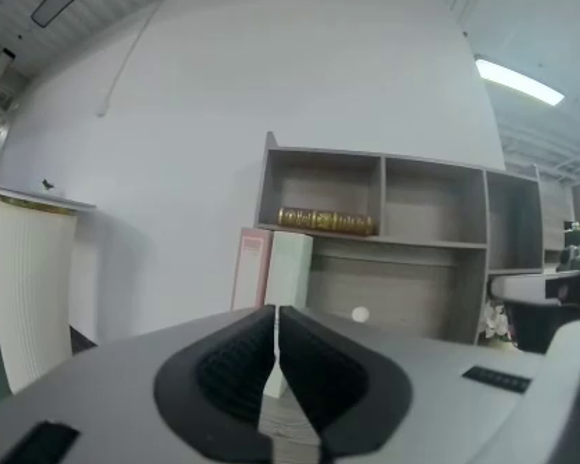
<question>Which sits further from the lens, the spot at pixel (x=320, y=58) or the green file box at pixel (x=287, y=269)? Tell me briefly.</question>
<answer>The spot at pixel (x=320, y=58), by depth.</answer>
<question>Of the spot at pixel (x=187, y=137) and the spot at pixel (x=267, y=286), which one is farther from the camera? Tell me briefly.</question>
<answer>The spot at pixel (x=187, y=137) is farther.</answer>
<question>Check if the pink file box at pixel (x=249, y=266) is closer to camera than the spot at pixel (x=337, y=45). Return a boolean.</question>
<answer>true</answer>
<question>Camera distance of the spot at pixel (x=140, y=115)? Tell me briefly.</question>
<answer>Roughly 76.9 cm.</answer>
